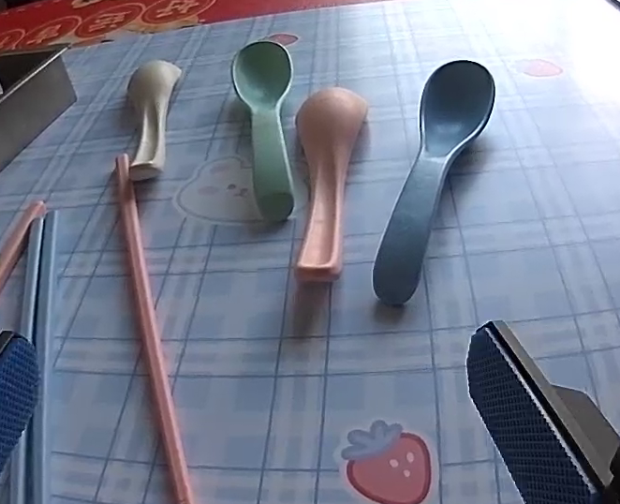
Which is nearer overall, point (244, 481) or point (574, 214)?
point (244, 481)

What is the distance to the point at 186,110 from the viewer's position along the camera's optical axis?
1.086 ft

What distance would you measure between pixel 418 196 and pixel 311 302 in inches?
2.19

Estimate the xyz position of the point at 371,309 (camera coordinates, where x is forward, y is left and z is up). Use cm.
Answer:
(20.3, -2.2, -2.0)

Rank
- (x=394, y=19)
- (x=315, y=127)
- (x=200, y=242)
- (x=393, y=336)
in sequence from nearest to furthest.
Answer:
(x=393, y=336) → (x=200, y=242) → (x=315, y=127) → (x=394, y=19)

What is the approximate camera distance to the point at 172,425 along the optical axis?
0.172 meters

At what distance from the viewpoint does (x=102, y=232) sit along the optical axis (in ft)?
0.841

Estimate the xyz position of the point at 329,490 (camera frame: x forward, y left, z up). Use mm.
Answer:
(156, -7, -68)

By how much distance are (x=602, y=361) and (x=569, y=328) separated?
17 mm

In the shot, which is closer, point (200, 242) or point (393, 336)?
point (393, 336)

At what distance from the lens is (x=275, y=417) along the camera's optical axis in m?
0.176

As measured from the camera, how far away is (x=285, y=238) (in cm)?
23.6

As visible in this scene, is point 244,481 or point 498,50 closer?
point 244,481

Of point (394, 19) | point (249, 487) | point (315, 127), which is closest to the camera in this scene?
point (249, 487)

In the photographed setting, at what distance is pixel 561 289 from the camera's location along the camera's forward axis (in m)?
0.194

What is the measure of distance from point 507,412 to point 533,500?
1.8 centimetres

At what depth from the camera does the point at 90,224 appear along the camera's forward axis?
0.858 ft

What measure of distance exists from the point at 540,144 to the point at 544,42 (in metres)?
0.118

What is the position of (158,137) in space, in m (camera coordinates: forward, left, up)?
(0.300, 0.081, 0.061)

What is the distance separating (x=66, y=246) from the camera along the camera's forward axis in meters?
0.253

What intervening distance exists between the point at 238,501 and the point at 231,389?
4.1 centimetres

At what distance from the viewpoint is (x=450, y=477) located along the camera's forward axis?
0.501 feet

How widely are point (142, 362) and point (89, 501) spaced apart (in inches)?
2.21
